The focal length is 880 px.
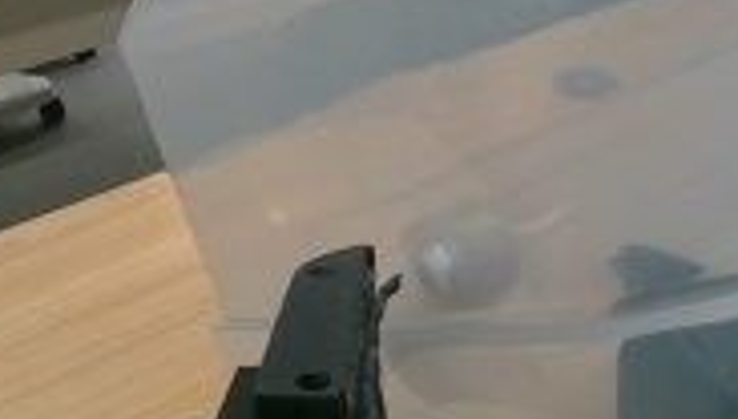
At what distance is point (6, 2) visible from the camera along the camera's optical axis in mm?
1371

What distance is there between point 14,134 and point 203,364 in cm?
174.0

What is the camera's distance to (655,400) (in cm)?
8.0

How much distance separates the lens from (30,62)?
142.5 cm

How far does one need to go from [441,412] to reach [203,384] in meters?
0.26

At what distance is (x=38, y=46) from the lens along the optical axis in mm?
1421

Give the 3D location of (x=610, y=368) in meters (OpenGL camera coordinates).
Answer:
(0.024, -0.016, -0.084)

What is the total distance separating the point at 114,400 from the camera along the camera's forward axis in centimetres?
36.1

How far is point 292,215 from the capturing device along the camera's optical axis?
0.19 m

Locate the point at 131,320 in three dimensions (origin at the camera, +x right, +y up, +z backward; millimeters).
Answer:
(-109, -52, -406)

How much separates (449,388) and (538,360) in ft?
0.08

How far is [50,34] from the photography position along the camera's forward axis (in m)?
1.42

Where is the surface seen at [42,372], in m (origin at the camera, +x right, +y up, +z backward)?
(-0.141, -0.071, -0.381)

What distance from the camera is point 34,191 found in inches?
68.80

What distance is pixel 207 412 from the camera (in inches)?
13.84

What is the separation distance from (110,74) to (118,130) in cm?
30.2
